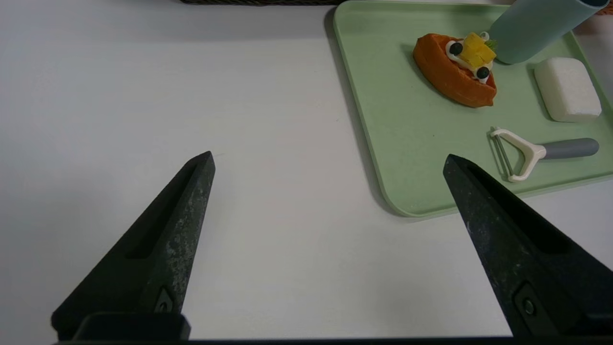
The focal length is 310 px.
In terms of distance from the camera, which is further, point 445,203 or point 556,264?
point 445,203

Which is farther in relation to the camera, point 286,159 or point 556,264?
point 286,159

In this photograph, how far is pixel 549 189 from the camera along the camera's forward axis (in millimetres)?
351

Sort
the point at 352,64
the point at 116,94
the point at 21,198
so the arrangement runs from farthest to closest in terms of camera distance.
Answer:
the point at 352,64
the point at 116,94
the point at 21,198

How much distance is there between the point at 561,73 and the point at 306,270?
413mm

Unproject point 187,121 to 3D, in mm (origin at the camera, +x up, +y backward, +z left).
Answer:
(50, -289, 112)

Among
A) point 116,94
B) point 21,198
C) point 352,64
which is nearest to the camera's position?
point 21,198

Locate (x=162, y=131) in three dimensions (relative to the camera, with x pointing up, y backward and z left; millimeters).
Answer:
(40, -281, 131)

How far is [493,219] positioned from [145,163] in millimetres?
264

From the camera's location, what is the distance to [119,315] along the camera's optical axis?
0.062 metres

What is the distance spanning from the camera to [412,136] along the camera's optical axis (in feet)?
1.116

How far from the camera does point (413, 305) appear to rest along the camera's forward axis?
0.280 meters

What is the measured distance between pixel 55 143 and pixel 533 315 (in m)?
0.329

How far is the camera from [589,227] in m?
0.357

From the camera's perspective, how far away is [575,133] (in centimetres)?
40.2

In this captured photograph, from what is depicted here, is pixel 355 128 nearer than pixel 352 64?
Yes

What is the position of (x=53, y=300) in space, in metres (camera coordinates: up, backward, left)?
(-0.091, -0.222, 0.183)

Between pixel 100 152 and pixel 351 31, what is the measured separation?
0.297 meters

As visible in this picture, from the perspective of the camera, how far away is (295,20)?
0.359 m

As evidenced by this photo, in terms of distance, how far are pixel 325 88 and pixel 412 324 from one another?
0.247m

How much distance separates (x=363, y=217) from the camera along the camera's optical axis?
29.7cm

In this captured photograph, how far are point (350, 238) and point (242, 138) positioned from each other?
5.47 inches

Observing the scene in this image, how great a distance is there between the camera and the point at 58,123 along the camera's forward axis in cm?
26.2
